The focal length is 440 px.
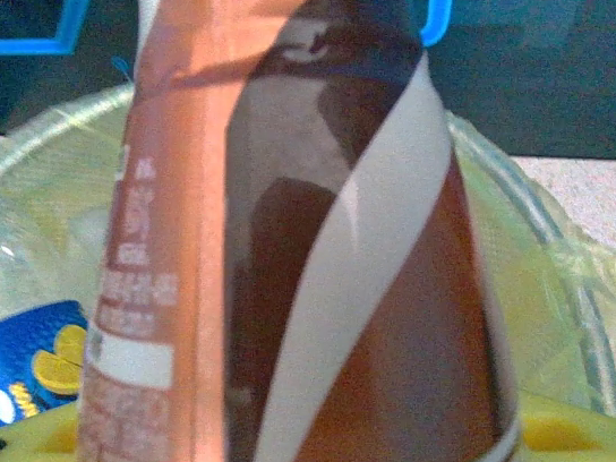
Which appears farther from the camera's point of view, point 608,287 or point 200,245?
point 608,287

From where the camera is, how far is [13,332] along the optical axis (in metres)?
0.140

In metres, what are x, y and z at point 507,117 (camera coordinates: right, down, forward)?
(0.201, -0.115, 0.443)

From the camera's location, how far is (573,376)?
12.2cm

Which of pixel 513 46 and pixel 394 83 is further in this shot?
pixel 513 46

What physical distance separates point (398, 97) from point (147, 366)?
4.6 cm

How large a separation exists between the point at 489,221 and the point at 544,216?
0.062 feet

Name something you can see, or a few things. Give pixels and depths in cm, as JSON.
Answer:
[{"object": "brown-and-white labelled bottle", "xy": [282, 234], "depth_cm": 5.2}]

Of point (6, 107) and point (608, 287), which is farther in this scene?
point (6, 107)

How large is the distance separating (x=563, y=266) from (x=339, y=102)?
0.371 ft

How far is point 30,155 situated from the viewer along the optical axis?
0.690 ft

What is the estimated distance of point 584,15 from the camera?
13.44 inches

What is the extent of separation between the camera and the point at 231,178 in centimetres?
5.3

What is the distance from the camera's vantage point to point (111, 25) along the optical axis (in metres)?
0.428

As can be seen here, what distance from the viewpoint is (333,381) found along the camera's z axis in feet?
0.166

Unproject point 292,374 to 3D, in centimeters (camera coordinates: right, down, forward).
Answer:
(-0.2, 1.6, 5.0)

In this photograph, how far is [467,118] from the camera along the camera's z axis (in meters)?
0.454

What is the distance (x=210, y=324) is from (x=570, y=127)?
0.489 meters
